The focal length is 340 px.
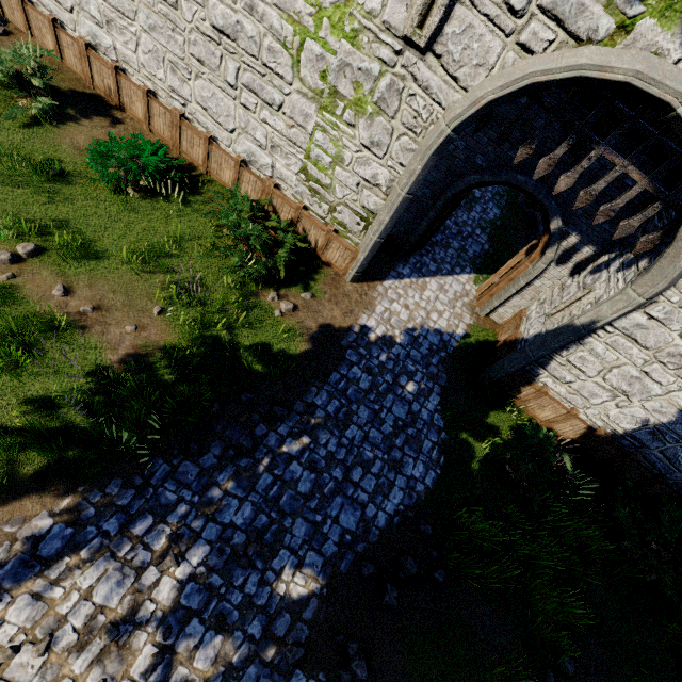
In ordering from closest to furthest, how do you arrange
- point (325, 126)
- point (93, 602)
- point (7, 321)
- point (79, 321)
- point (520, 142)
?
point (93, 602) < point (7, 321) < point (79, 321) < point (325, 126) < point (520, 142)

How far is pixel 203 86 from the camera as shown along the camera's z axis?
827 centimetres

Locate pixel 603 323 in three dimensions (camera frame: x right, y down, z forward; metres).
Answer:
(5.54, -0.37, 7.20)

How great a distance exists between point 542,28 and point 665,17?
144cm

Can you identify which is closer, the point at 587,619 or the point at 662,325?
the point at 662,325

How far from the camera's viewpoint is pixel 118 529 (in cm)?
534

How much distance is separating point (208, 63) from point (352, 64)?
3.70 metres

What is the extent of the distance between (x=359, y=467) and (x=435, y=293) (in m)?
6.31

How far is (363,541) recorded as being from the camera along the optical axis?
261 inches

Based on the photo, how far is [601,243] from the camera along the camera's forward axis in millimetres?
8680

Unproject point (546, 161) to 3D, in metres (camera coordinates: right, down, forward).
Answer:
(3.94, -3.45, 6.54)

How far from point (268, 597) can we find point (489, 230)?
1416 cm

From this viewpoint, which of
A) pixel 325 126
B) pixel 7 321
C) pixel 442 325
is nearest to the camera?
pixel 7 321

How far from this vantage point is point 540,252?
955 cm

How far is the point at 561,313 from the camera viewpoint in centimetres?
867

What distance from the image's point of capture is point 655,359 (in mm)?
7414

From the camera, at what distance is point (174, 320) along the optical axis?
7.32 metres

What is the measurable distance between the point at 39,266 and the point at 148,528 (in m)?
5.50

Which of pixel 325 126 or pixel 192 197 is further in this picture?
pixel 192 197

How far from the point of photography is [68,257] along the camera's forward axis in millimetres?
6945

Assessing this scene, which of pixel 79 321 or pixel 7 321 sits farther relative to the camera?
pixel 79 321

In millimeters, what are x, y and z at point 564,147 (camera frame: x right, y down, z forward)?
(4112, -3563, 6281)

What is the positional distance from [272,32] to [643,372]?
35.3ft
